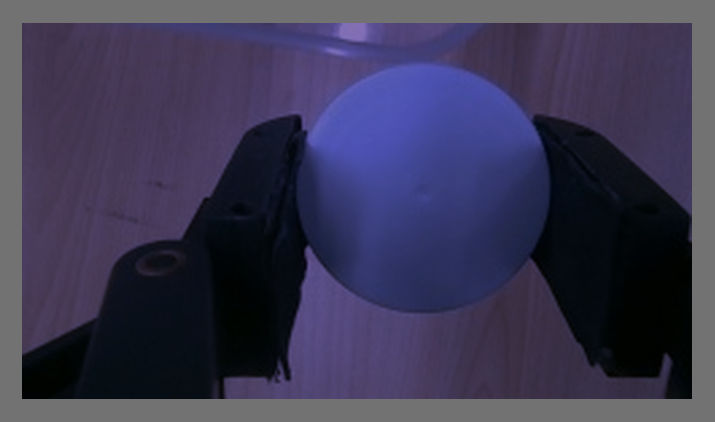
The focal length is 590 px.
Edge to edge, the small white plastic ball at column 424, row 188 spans 4.0 cm.
